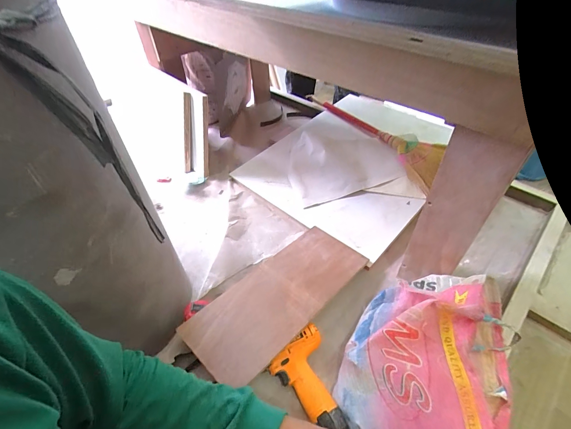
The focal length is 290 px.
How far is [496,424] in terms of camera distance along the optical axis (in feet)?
1.541

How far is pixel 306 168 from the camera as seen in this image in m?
1.007

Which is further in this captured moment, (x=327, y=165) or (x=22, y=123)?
(x=327, y=165)

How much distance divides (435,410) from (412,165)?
748mm

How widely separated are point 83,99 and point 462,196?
0.569m

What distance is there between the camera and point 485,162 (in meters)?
0.450

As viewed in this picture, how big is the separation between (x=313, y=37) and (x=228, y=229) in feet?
1.788

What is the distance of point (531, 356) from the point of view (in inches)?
36.62

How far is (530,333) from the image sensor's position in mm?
975

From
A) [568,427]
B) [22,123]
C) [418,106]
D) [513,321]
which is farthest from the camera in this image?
[568,427]

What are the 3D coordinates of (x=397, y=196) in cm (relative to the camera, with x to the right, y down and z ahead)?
(35.9, -5.9, 93.0)

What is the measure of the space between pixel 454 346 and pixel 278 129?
1.081 metres

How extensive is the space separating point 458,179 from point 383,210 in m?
0.388

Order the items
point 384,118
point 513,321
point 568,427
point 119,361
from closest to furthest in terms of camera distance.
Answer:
point 119,361, point 513,321, point 568,427, point 384,118

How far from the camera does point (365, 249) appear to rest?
31.37 inches

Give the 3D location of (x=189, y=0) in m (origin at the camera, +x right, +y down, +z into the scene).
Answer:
(-0.235, -0.526, 0.711)

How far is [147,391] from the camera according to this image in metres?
0.352

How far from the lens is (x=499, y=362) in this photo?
0.528m

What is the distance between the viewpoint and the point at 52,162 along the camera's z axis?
321mm

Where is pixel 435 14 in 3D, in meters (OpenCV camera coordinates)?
(0.161, -0.214, 0.311)

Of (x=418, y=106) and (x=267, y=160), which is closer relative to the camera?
(x=418, y=106)

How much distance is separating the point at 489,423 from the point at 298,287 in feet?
1.313

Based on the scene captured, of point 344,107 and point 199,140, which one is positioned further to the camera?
point 344,107
